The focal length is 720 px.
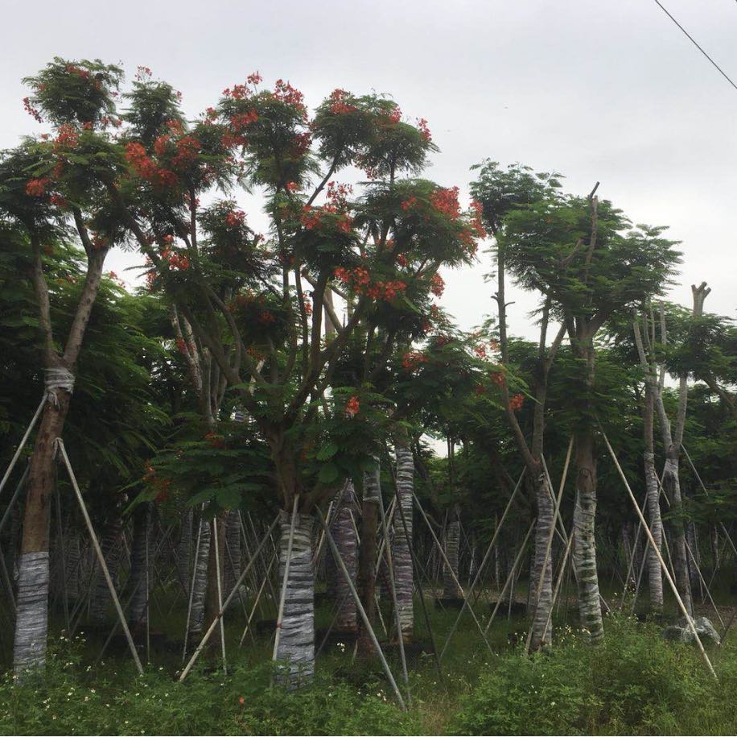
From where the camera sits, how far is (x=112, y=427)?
12945mm

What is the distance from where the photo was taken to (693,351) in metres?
15.8

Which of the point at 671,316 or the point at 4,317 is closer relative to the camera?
the point at 4,317

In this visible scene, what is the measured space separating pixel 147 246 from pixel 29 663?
5716 millimetres

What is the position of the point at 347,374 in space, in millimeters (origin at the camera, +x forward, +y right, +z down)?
(12914, -366, 100)

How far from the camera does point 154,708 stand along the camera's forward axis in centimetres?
752

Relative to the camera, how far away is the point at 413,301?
10406mm

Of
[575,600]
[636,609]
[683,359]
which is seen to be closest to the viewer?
[683,359]

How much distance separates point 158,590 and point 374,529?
58.3ft

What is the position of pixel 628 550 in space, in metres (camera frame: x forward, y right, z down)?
(25.31, 9.10, 6.36)

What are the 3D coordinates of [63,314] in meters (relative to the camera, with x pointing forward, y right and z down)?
(11.94, -5.03, -0.89)

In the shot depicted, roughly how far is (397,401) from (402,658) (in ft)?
11.7

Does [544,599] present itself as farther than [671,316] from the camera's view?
No

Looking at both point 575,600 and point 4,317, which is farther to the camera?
point 575,600

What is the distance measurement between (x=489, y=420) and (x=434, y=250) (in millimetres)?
8787

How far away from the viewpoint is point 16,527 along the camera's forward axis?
60.0 ft

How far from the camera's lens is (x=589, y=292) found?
13.5m

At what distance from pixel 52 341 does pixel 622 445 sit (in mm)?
13845

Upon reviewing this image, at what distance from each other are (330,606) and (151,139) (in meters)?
13.6

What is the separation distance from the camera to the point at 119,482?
15562 millimetres

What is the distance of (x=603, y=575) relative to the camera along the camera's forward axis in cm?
3195

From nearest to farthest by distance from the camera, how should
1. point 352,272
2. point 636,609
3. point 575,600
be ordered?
1. point 352,272
2. point 636,609
3. point 575,600

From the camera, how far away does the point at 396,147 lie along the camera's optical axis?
10391mm
